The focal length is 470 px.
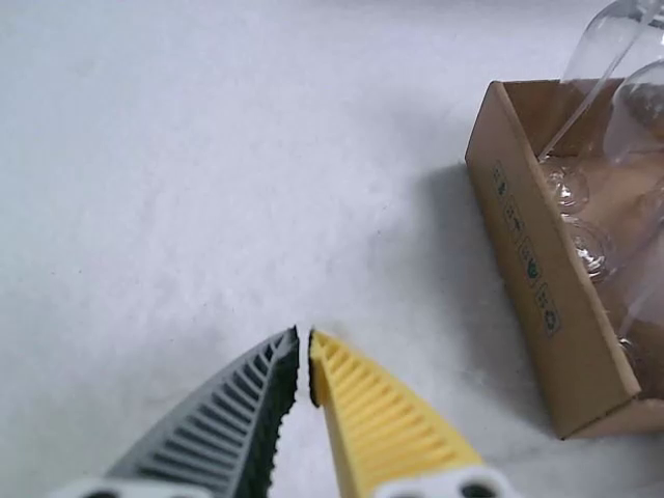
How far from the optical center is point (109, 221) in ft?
0.825

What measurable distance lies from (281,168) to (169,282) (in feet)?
0.309

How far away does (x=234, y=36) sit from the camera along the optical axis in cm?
35.8

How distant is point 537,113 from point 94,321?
9.64 inches

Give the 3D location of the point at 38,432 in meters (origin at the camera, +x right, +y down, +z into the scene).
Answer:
(-0.118, 0.073, 0.187)

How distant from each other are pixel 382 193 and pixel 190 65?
0.579 feet

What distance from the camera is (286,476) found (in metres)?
0.181

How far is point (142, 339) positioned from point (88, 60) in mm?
231

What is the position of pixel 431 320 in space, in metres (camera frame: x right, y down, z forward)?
(0.046, 0.033, 0.220)

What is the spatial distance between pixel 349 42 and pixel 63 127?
8.17 inches

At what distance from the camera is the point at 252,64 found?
337 millimetres

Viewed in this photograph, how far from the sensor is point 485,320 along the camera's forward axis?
0.221 m

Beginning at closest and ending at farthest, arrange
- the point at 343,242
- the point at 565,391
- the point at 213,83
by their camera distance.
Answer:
the point at 565,391 → the point at 343,242 → the point at 213,83

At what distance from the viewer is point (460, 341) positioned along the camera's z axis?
0.703 ft

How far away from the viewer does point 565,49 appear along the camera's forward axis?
1.181 feet

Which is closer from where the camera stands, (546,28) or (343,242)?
(343,242)

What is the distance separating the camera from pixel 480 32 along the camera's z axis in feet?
1.209

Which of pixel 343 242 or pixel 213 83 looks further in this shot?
pixel 213 83

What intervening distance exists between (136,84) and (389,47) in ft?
0.602

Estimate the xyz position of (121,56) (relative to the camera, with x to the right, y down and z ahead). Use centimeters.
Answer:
(-15.2, -13.9, 33.8)

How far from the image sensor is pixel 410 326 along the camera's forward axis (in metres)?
0.218

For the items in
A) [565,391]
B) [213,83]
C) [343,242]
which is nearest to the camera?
[565,391]
